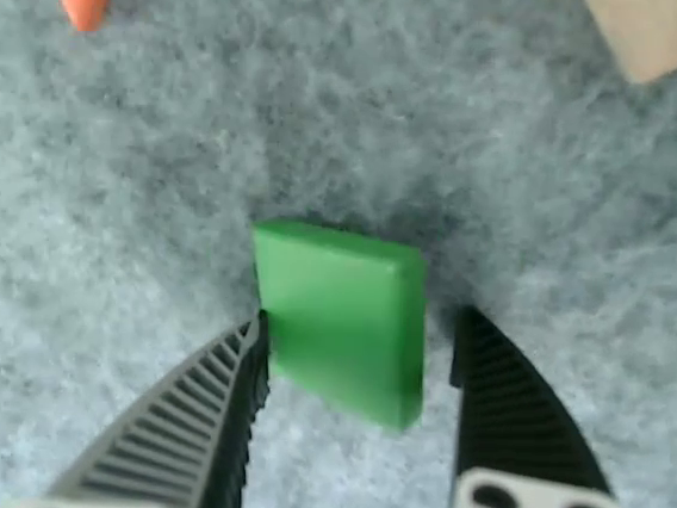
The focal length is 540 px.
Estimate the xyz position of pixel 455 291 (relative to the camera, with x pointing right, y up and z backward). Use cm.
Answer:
(2.7, -0.9, -12.2)

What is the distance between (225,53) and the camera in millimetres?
104

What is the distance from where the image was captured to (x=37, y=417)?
0.448 feet

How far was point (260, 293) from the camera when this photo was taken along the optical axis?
0.402 feet

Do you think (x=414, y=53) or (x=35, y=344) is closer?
(x=414, y=53)

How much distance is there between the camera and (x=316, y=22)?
0.334 feet

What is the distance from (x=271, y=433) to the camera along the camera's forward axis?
5.38 inches

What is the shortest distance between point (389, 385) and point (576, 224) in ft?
0.17

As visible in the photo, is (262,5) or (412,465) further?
(412,465)

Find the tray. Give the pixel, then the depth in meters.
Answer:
(647, 23), 0.094 meters

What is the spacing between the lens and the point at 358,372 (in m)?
0.12

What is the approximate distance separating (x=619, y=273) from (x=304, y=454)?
0.09m

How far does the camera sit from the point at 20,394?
13.4 centimetres

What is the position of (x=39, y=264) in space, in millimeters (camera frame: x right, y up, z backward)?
(-69, -2, -123)

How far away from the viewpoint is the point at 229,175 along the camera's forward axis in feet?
0.37

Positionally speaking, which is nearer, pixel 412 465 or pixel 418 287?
pixel 418 287

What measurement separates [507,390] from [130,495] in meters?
0.07
